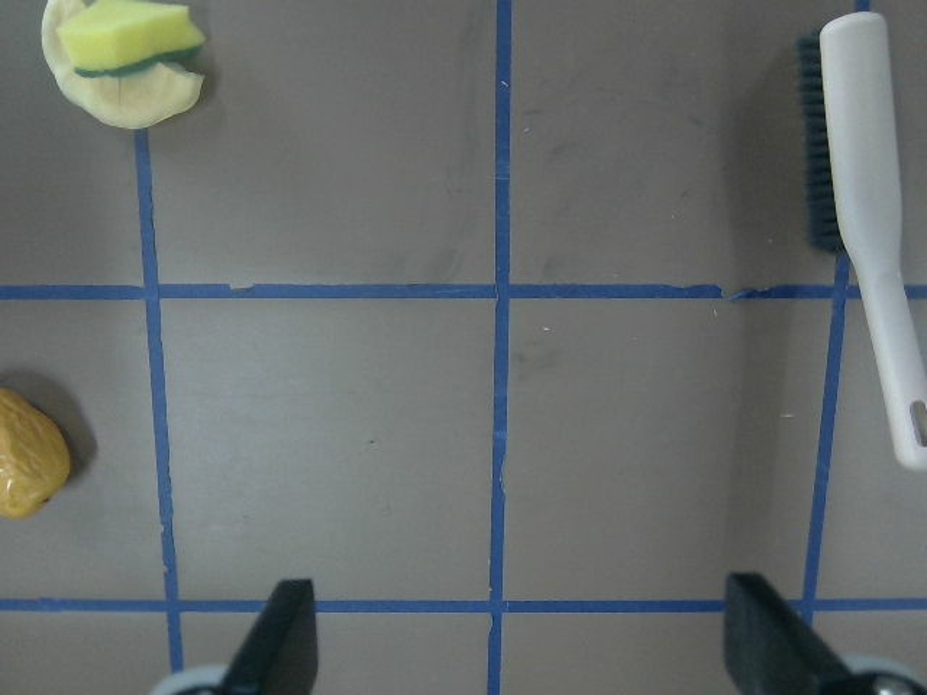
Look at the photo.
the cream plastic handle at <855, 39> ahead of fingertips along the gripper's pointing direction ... 9.9 inches
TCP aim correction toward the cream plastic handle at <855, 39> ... 8.5 inches right; 8.6 inches up
